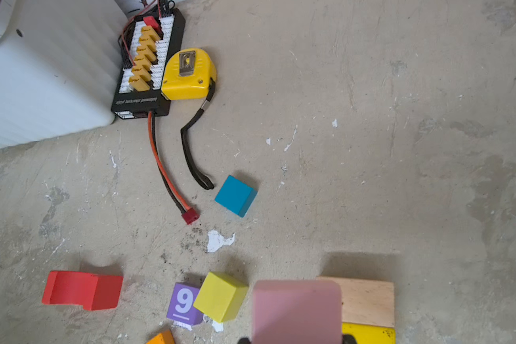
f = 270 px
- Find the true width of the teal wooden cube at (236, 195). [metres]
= 0.034
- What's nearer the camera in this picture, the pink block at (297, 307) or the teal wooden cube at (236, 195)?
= pink block
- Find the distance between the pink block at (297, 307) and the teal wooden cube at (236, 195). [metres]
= 0.186
